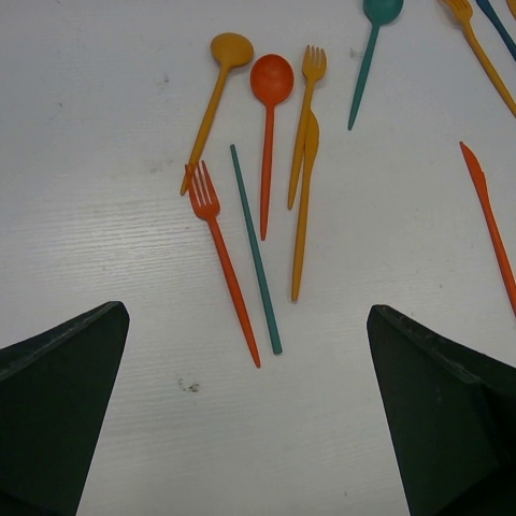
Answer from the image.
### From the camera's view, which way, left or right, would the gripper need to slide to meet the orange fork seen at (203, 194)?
left

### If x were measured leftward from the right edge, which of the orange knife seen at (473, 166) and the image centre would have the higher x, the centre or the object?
the centre

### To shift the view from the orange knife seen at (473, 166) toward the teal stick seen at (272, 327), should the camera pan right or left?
left

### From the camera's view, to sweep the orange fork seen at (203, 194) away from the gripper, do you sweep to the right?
no

